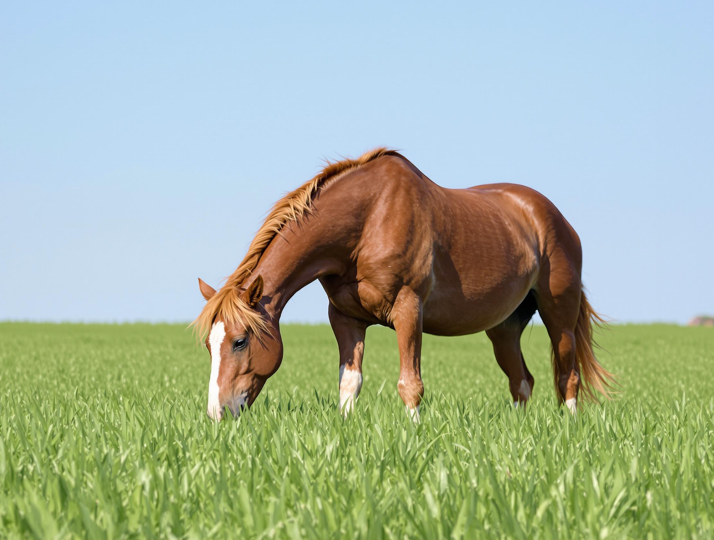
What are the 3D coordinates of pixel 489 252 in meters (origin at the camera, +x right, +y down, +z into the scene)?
(1.20, -0.16, 12.00)

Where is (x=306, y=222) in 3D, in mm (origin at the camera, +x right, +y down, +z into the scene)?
(-392, -373, 10430)

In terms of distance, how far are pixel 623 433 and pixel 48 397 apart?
21.4 feet

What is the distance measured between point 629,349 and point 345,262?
26928 millimetres

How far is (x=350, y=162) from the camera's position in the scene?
11358 mm

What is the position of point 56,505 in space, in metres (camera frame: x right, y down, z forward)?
(-1.34, 1.05, 5.93)

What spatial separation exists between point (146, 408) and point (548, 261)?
5.03 meters

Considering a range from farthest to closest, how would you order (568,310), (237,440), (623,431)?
(568,310)
(623,431)
(237,440)

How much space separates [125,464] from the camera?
296 inches

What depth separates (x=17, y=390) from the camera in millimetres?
15898

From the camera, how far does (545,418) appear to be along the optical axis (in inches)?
387

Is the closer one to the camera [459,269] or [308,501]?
[308,501]

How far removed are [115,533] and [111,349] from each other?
28.2m

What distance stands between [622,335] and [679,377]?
27995 millimetres

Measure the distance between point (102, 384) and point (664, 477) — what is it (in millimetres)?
12104

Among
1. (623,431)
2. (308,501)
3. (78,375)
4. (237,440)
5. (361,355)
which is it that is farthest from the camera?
(78,375)

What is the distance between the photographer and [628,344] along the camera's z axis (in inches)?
1624

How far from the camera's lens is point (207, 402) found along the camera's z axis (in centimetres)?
1192

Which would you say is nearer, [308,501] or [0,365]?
[308,501]

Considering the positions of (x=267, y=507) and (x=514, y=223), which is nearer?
(x=267, y=507)

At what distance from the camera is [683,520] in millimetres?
5663

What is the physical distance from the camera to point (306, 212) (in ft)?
34.6

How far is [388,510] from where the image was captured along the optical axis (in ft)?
18.8
